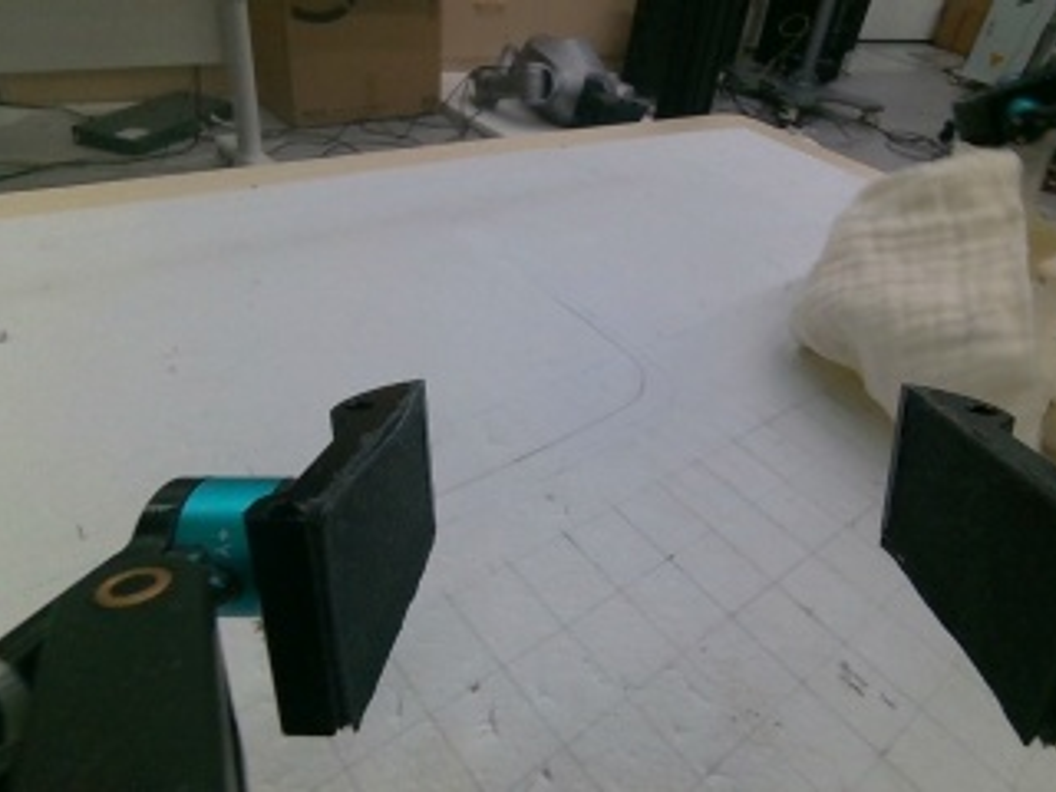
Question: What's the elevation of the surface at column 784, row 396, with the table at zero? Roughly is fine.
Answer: Its height is 0 centimeters.

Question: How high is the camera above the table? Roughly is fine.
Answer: It's 16 centimeters up.

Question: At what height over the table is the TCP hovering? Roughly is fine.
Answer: The drop is 9 centimeters.

